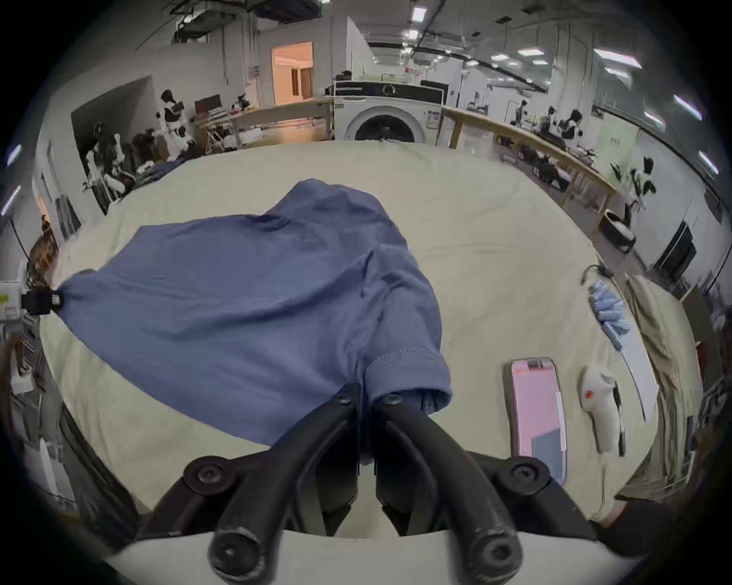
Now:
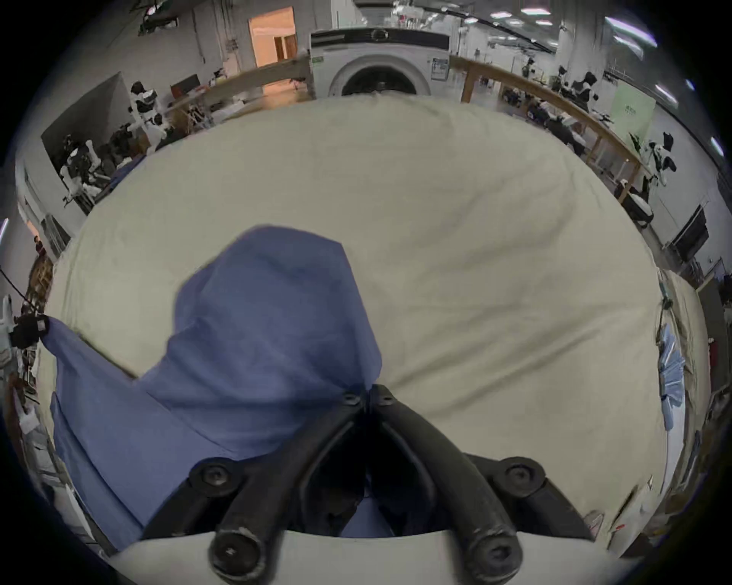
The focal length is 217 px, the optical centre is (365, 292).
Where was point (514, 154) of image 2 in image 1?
[465, 179]
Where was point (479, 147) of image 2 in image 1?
[441, 175]
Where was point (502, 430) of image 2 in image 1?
[436, 268]
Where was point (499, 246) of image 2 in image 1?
[437, 214]
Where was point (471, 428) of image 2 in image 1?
[421, 264]
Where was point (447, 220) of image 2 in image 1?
[413, 204]
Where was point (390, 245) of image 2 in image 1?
[386, 209]
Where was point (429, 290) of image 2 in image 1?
[402, 223]
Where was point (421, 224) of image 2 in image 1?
[400, 204]
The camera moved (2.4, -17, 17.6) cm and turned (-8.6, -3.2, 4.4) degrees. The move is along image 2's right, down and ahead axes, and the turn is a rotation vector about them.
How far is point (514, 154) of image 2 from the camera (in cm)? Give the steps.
Same point in image 1: (465, 179)
Lens distortion: too large to triangulate
Estimated depth: about 25.2 cm
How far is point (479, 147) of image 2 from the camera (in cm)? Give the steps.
Same point in image 1: (441, 175)
Lens distortion: too large to triangulate
Estimated depth: about 25.2 cm
